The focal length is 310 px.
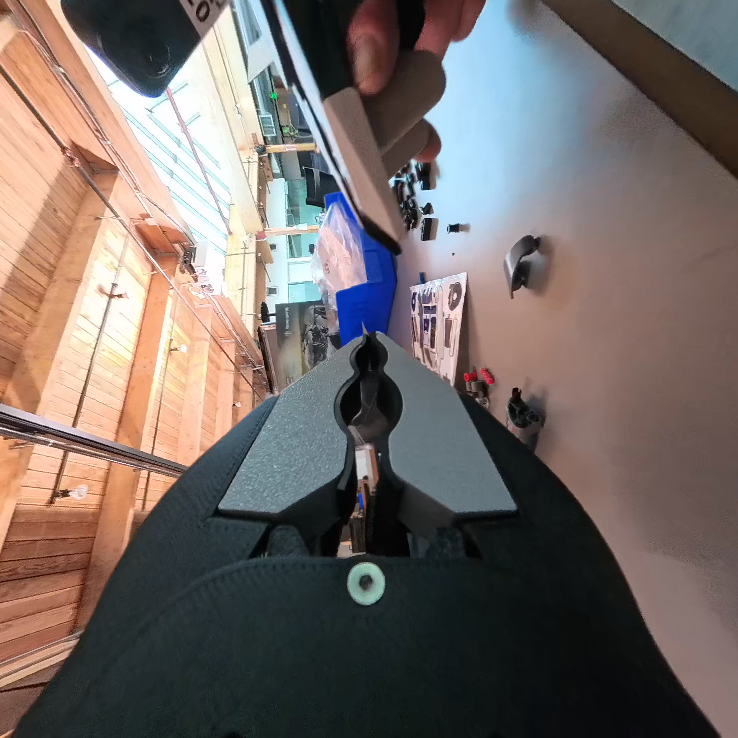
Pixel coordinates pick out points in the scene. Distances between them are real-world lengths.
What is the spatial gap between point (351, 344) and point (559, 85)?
0.475 feet

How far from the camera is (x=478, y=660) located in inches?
1.64

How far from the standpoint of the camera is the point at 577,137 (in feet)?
0.419

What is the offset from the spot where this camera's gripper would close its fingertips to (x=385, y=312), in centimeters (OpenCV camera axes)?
(3.2, -9.4, 44.6)

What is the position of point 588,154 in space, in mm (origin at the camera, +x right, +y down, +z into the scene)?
(87, -86, 123)

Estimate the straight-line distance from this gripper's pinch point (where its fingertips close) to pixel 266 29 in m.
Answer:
0.164

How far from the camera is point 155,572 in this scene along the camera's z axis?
2.13 inches

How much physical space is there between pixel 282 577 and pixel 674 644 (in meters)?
0.150

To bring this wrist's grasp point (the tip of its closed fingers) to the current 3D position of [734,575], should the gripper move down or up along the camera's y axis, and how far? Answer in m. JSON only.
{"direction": "down", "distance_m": 0.075}

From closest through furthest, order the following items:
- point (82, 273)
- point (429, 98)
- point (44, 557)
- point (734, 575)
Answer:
1. point (734, 575)
2. point (429, 98)
3. point (44, 557)
4. point (82, 273)

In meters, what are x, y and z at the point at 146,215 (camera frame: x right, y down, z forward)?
(-3.003, -2.071, 4.175)

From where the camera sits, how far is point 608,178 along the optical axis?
0.381ft

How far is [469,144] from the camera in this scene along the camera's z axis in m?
0.219

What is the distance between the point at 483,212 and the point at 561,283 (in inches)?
3.70

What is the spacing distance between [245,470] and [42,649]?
380.9cm

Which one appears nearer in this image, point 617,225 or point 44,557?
point 617,225

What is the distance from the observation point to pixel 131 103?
446.6 centimetres

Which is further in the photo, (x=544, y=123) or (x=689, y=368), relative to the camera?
(x=544, y=123)

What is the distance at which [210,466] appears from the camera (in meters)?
0.073

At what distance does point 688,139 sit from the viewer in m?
0.090

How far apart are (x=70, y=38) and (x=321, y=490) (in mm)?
4702

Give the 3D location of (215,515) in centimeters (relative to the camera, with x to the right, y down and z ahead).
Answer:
(-3.1, 3.0, 6.3)

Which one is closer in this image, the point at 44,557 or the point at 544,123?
the point at 544,123

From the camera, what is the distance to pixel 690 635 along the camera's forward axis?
10.4 cm

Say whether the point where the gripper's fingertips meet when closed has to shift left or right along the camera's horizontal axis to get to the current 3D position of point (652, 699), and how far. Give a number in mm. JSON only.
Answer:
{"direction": "right", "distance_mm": 38}

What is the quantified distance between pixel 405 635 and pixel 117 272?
5026mm

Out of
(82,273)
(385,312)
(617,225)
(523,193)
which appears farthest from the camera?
(82,273)
